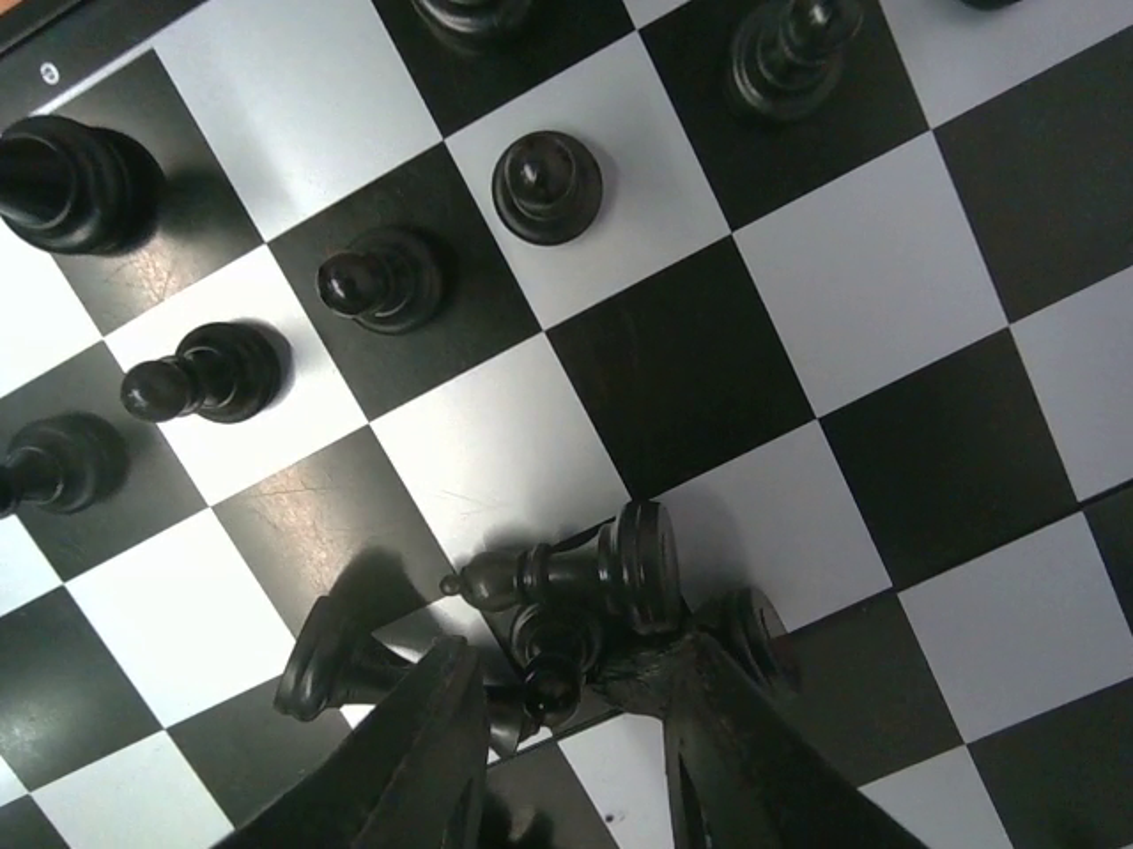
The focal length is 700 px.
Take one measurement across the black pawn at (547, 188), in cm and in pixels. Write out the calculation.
True span ≈ 1.5 cm
Edge pixels: (493, 188), (602, 188)
Span in the image = 602 - 493 = 109 px
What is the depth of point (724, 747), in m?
0.065
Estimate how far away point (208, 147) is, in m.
0.103
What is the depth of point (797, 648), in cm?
11.6
